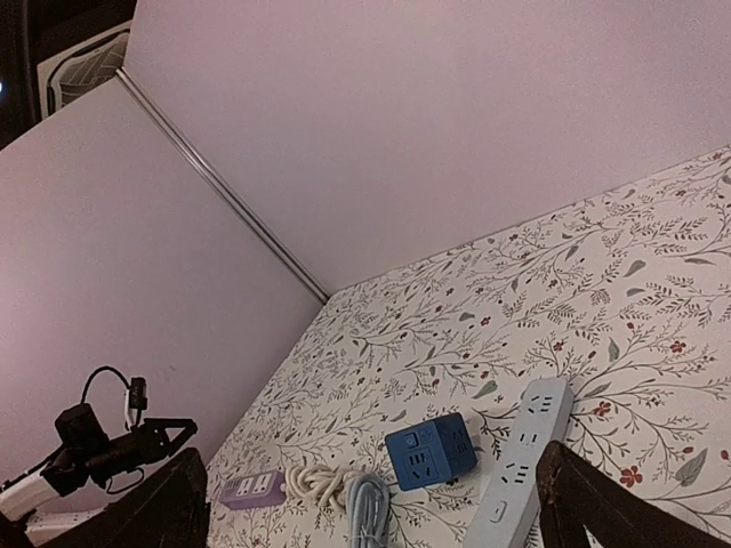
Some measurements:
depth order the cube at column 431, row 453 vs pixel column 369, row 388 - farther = pixel column 369, row 388
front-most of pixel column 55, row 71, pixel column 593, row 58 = pixel column 593, row 58
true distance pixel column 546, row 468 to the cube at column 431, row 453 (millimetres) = 254
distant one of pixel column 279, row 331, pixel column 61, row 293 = pixel column 279, row 331
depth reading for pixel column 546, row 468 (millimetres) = 88
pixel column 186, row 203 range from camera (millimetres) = 960
